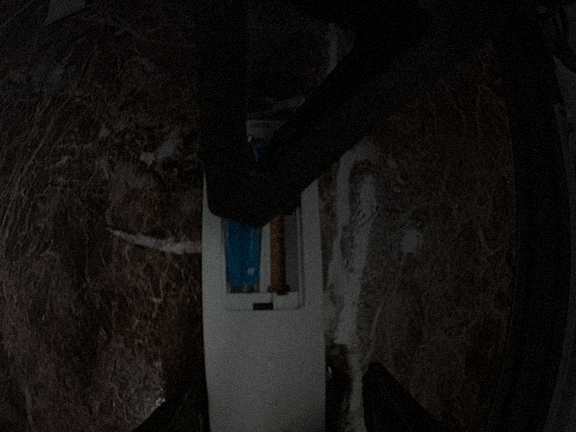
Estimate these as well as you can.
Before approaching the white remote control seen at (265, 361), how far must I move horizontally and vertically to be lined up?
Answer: 0.7 centimetres left, 1.7 centimetres up.
